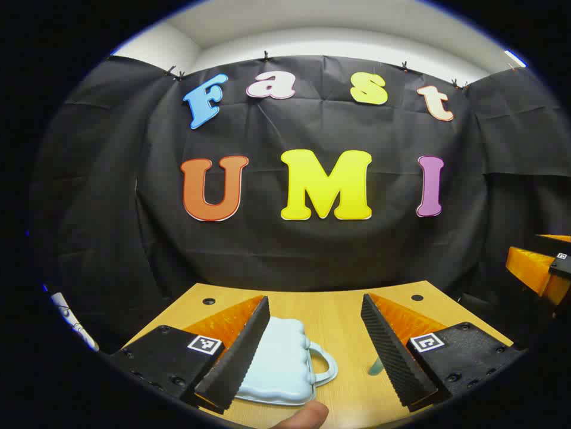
How far from the camera would you say the point at (363, 117) is (cm)?
65.0 cm.
Could you estimate how far the point at (276, 218) is from the camera (cm)?
70.8 cm.
Does the camera see the point at (406, 164) from a shorter distance than the point at (191, 107)? (yes/no)
Yes.
How far away does the point at (336, 279) sit from the point where this was shot (cm)?
71.0 cm.
How far does the camera sit from the point at (323, 302) (cm)?
63.8 cm.
